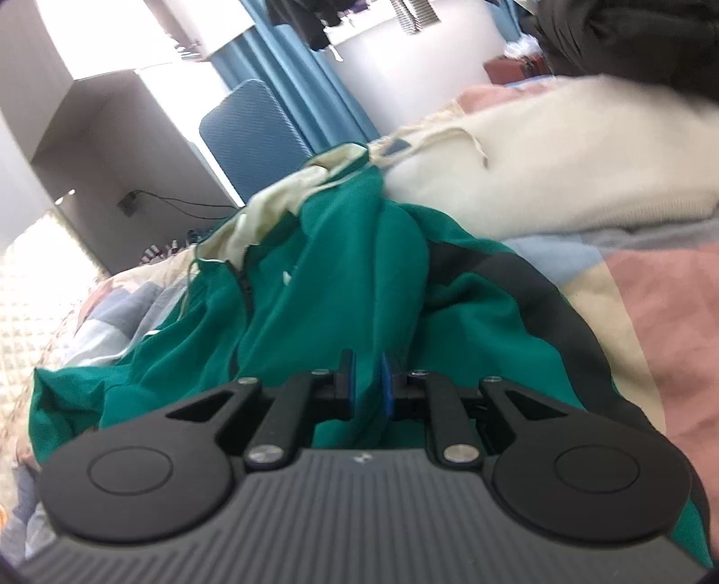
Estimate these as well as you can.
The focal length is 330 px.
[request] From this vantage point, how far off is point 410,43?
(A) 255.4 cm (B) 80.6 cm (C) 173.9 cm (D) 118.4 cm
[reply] C
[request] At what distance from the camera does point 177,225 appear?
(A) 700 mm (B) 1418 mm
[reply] B
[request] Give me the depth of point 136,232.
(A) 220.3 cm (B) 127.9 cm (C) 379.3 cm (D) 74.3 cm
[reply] B
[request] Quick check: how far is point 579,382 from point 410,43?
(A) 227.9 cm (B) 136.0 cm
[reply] A
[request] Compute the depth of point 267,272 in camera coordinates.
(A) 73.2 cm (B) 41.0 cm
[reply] B
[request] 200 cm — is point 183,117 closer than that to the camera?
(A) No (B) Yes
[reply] B
